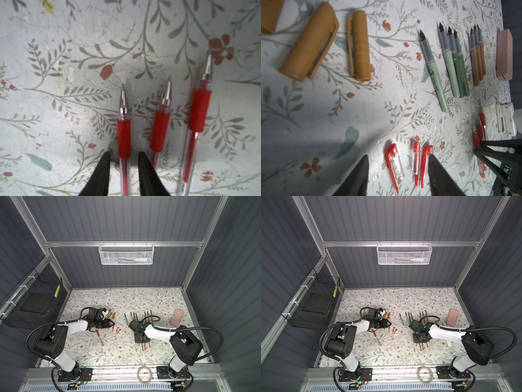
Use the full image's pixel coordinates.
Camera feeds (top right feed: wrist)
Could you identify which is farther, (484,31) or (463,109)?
(484,31)

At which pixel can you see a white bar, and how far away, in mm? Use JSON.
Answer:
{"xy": [505, 118], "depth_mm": 332}

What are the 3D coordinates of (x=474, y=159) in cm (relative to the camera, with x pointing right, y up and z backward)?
(18.8, -13.1, -23.9)

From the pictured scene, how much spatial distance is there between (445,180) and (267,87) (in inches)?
4.86

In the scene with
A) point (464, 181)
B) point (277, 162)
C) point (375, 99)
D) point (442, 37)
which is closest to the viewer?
point (277, 162)

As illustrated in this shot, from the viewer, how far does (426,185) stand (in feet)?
0.499

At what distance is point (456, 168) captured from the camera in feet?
0.648

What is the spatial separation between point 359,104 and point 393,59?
0.199 feet

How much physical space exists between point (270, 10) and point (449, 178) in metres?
0.142

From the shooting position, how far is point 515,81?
0.483 meters

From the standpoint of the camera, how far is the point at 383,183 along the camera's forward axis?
0.379 feet

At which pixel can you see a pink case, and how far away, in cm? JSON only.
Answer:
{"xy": [505, 54], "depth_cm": 34.7}

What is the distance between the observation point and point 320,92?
0.289ft

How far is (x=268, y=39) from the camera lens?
74 millimetres

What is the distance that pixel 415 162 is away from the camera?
137 millimetres

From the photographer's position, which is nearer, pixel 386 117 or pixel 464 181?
pixel 386 117

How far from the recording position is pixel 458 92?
19.1cm

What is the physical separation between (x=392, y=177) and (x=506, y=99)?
0.581 metres

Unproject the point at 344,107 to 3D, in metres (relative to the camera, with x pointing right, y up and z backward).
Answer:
(-0.040, -0.007, -0.097)
